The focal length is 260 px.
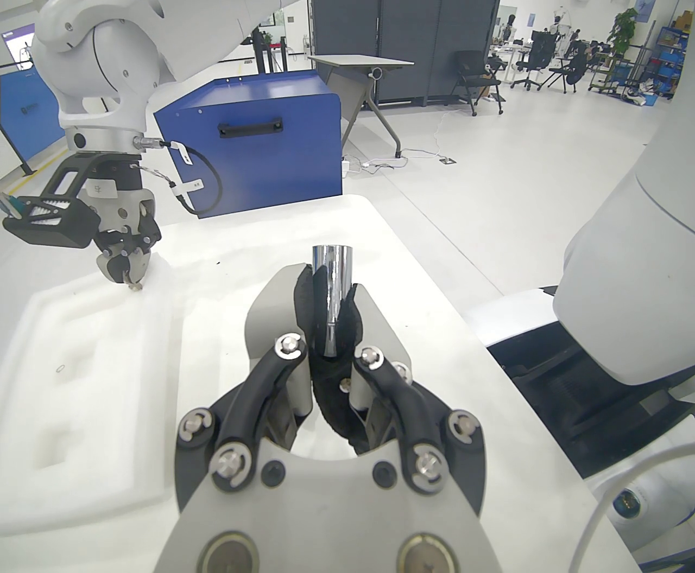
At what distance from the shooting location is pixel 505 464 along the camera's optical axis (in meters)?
0.244

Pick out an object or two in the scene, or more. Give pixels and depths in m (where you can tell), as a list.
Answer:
- counter (326, 228): 0.564 m
- potted plant (630, 21)
- blue cabinet (254, 147): 0.595 m
- lock (333, 267)
- grey folding table (361, 62): 1.933 m

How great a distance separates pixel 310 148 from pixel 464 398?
604 millimetres

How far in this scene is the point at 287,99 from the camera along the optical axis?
1.792ft

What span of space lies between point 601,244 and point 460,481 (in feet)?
1.202

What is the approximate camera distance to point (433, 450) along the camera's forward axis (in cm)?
6.1

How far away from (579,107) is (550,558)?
251.34 inches

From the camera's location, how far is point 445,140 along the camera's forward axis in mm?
2836

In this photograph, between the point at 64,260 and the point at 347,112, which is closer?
the point at 64,260

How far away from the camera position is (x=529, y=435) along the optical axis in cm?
26.1

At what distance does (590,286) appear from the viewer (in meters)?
0.294

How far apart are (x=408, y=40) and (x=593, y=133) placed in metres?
2.705

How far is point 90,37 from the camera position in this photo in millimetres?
192

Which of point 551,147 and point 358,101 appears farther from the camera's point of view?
point 551,147

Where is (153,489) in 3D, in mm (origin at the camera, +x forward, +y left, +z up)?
(242, 178, -197)

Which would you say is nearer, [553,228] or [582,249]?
[582,249]

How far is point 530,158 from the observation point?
8.051 ft

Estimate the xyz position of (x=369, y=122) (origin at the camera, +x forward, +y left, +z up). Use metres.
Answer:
(3.446, -0.502, 2.298)
